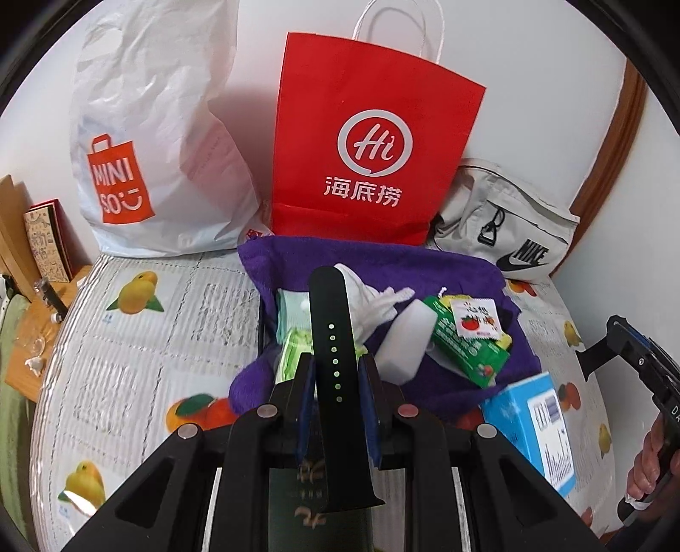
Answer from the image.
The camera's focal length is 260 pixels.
How far back from the lens is the spot at x=499, y=186? Answer in a sentence.
Answer:
It's about 30.8cm away.
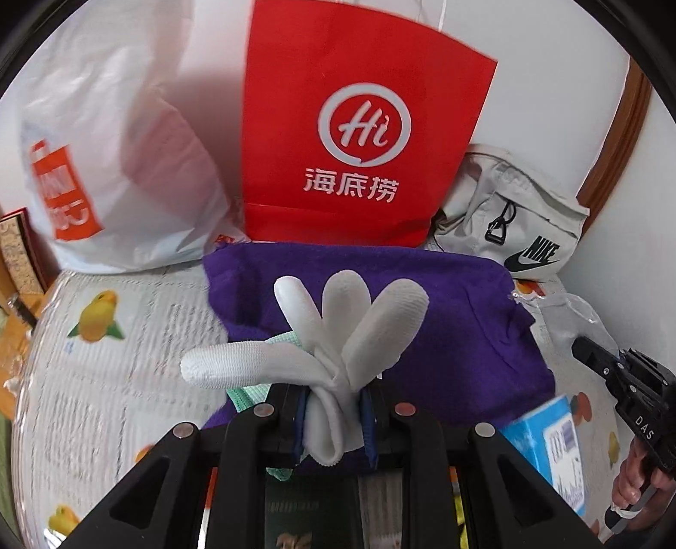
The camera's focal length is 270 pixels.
How far back from the lens is the spot at x=520, y=441? Answer in a sentence.
Answer:
It's about 15.4cm away.
